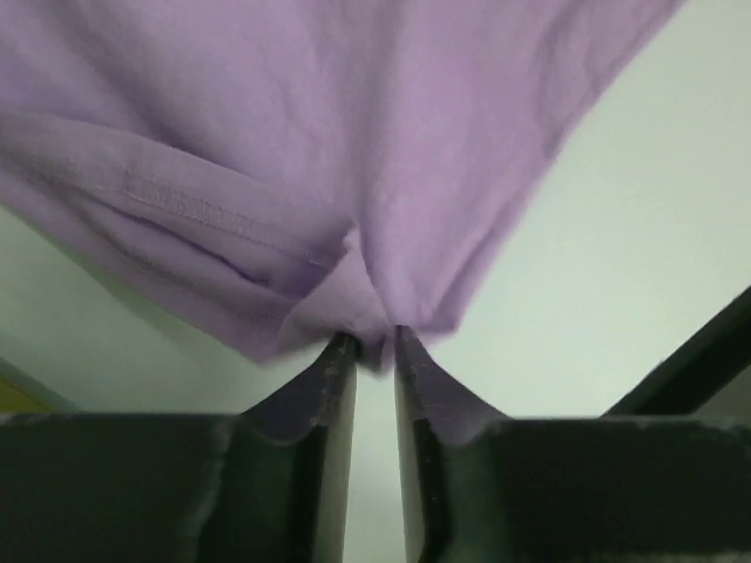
Is the cloth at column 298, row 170 left or right of the robot hand? left
